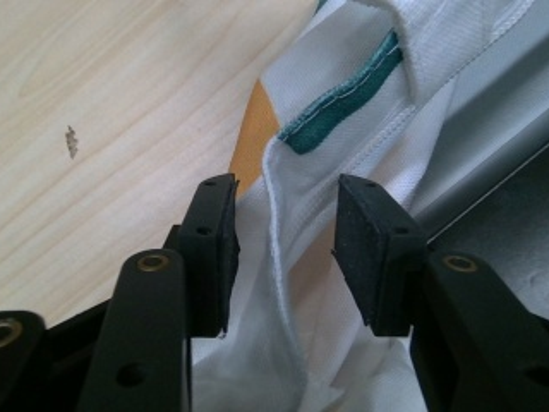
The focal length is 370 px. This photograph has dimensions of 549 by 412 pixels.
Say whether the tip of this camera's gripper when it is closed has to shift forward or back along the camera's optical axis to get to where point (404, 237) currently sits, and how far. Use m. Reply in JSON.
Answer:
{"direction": "back", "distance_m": 0.037}

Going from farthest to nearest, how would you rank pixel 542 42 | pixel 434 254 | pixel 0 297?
pixel 0 297, pixel 542 42, pixel 434 254

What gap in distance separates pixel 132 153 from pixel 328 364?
12.5 centimetres

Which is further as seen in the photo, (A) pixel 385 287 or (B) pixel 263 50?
(B) pixel 263 50

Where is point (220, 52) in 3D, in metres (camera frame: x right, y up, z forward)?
(-0.025, 0.071, 0.171)

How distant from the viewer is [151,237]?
0.167m

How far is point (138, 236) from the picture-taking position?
168 millimetres

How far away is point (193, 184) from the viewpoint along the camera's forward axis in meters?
0.166

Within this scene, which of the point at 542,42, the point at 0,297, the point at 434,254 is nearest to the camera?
the point at 434,254

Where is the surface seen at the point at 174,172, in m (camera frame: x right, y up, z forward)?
(-0.046, 0.015, 0.168)

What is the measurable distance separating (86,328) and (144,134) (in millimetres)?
121

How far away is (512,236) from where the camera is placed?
93 mm

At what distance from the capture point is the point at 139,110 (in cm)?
17.4

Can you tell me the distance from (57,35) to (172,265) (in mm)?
173

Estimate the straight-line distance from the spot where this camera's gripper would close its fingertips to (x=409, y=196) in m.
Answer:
0.052

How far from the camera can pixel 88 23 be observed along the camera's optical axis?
182 mm

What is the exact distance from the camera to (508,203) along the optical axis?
0.094 meters

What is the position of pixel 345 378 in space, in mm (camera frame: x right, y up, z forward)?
(27, -66, 143)

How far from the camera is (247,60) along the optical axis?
168 mm

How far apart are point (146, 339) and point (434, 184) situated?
0.132m

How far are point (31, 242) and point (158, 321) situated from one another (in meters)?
0.153

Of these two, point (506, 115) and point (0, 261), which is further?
point (0, 261)

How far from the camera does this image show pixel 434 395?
6.9 centimetres

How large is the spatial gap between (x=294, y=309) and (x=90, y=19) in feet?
0.562

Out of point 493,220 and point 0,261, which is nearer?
point 493,220

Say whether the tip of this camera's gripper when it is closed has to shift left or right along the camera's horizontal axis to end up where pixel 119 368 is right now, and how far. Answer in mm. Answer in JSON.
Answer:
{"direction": "left", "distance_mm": 27}

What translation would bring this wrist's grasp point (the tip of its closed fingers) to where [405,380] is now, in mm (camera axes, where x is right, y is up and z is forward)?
(41, -55, 21)
